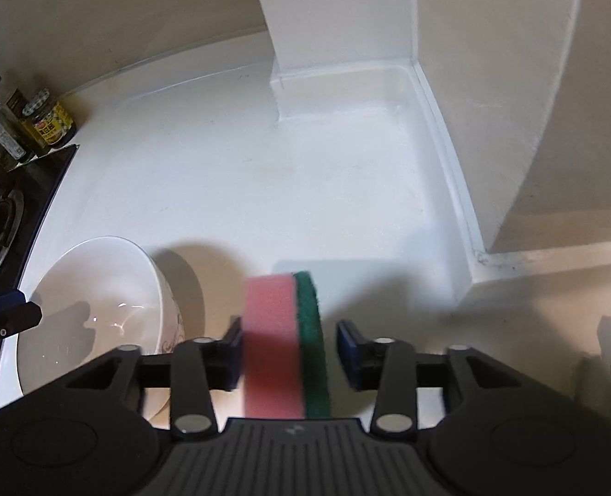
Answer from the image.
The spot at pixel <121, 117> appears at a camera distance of 46 cm.
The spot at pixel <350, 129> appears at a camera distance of 34 cm.
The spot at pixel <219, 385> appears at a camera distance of 9 cm.
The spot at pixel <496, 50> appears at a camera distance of 13 cm.
